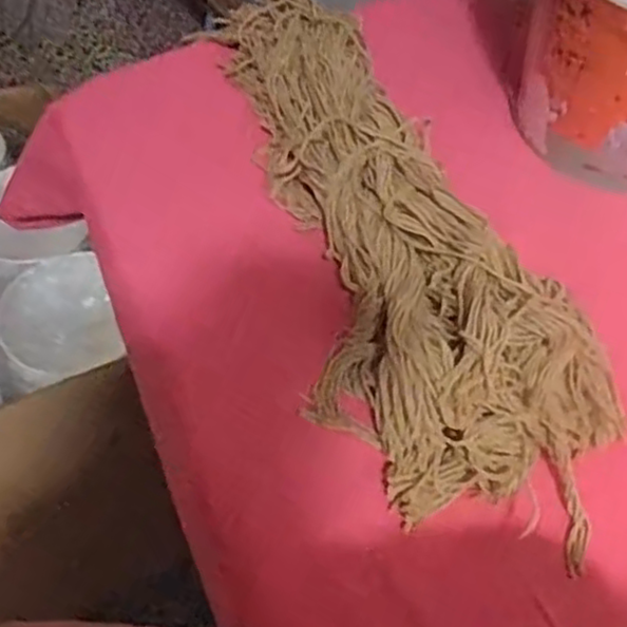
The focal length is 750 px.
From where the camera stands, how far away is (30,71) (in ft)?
6.27

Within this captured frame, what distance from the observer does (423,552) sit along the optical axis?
353 mm

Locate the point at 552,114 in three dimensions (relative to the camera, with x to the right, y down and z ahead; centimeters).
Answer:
(15.8, -13.2, 49.5)

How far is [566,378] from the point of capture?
36.8 centimetres

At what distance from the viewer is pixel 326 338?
1.429 feet

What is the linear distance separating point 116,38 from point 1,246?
130.2 centimetres

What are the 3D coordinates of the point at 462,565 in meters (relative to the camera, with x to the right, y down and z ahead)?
(0.070, 0.117, 0.348)

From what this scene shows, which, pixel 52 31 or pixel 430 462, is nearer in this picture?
pixel 430 462

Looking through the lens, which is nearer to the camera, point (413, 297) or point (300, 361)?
point (413, 297)

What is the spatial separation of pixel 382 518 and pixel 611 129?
0.29 metres

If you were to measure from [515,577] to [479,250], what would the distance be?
0.530ft

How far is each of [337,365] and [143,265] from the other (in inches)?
5.70

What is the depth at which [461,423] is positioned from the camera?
34.9 centimetres

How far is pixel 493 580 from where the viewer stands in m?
0.34

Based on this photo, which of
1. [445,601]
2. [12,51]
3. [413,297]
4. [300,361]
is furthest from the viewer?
[12,51]

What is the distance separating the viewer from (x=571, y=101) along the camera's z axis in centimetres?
47.8

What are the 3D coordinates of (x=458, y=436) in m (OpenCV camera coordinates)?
(0.068, 0.057, 0.349)

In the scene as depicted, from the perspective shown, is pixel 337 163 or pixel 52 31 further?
pixel 52 31

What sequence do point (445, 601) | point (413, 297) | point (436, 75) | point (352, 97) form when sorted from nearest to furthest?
point (445, 601)
point (413, 297)
point (352, 97)
point (436, 75)

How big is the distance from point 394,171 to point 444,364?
136 millimetres

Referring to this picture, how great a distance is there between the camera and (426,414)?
348 mm

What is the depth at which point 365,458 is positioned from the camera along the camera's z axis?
1.222 feet

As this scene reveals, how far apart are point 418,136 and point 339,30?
3.58 inches
